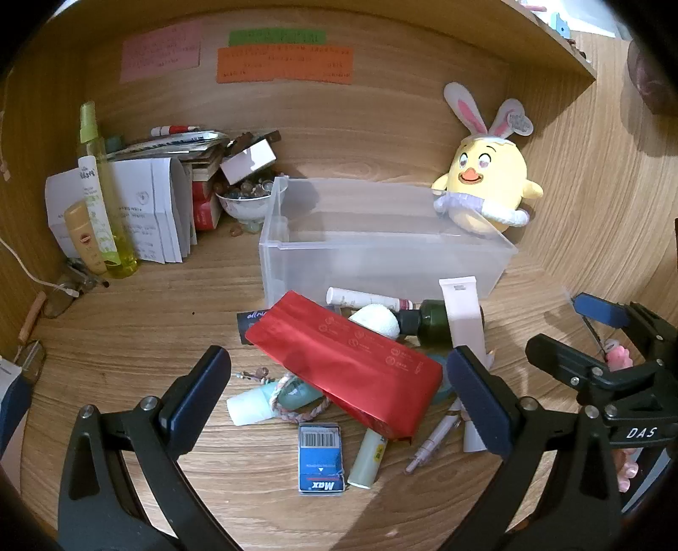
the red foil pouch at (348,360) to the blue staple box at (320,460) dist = 2.7 inches
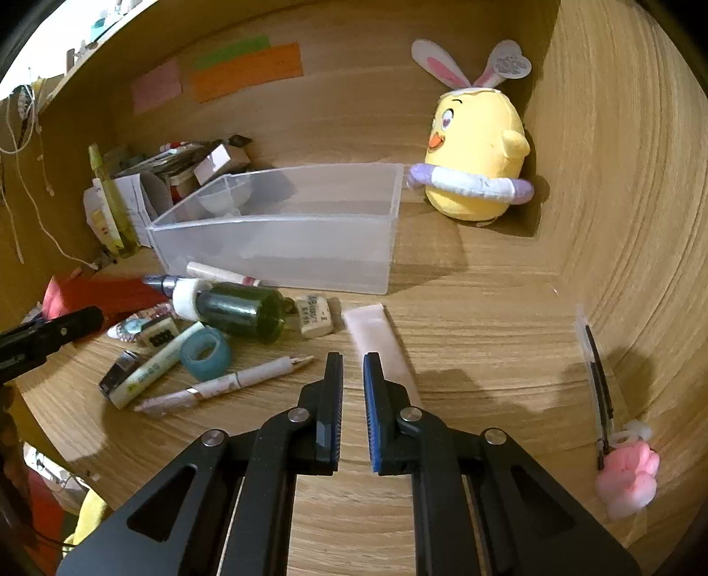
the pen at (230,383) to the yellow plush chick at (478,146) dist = 12.3 inches
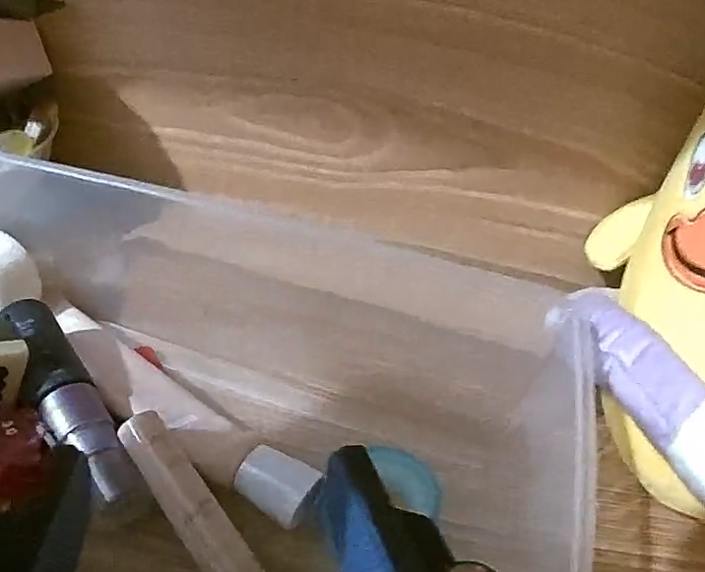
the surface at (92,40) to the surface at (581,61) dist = 9.6 inches
